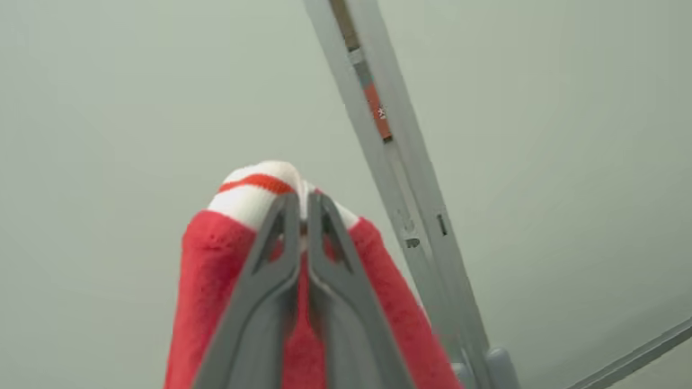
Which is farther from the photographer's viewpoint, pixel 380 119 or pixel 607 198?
pixel 607 198

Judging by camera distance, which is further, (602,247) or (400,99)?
(602,247)

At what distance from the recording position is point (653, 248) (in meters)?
0.754

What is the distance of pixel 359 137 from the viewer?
1.916 ft

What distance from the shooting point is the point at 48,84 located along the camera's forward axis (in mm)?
452

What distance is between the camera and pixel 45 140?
18.55 inches

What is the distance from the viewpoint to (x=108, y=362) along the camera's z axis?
581 millimetres

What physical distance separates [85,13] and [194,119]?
16.6cm

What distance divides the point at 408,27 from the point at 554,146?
0.273 m

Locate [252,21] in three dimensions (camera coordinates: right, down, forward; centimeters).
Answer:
(-10.9, -20.4, 49.8)

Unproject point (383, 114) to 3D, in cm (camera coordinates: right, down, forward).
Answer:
(4.7, -10.5, 58.3)

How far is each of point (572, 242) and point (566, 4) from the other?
34.3cm

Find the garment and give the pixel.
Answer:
[208,287]

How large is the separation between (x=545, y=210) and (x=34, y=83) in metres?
0.696

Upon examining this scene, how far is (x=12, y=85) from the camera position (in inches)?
17.32

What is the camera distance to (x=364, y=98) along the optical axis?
0.570 m

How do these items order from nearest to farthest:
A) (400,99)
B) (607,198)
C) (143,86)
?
1. (143,86)
2. (400,99)
3. (607,198)

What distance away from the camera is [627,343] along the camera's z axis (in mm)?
805
